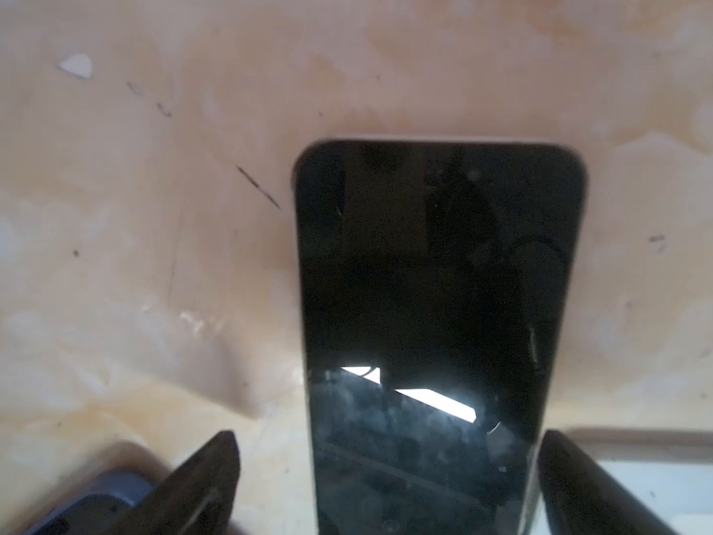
The screen-up black phone at (418, 280) is how far from the camera? 3.5 inches
The spot at (398, 367) is how far from the camera? 3.8 inches
The spot at (590, 373) is how far from the camera? 3.8 inches
The spot at (518, 56) is how far from the camera? 3.0 inches
The spot at (189, 359) is how far from the camera? 4.1 inches
The spot at (392, 442) is how far from the camera? 4.1 inches
Find the distance between the spot at (348, 53) and the camera. 3.1 inches
